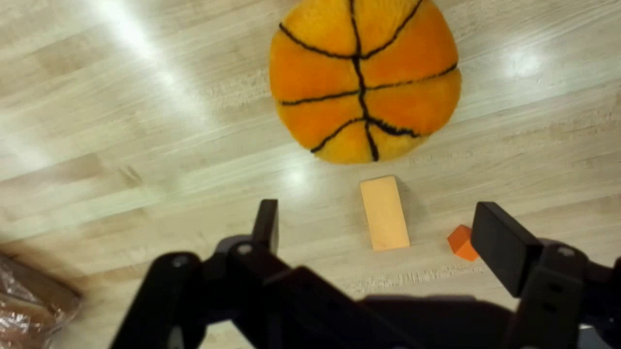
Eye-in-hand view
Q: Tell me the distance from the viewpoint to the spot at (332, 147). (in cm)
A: 24.3 centimetres
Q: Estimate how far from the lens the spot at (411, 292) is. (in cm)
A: 47.1 centimetres
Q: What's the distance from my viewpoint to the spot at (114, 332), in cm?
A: 54.0 centimetres
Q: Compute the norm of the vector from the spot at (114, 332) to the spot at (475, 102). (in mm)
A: 583 millimetres
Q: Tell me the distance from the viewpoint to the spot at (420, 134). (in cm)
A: 24.0 centimetres
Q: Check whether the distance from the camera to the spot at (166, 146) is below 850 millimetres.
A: yes
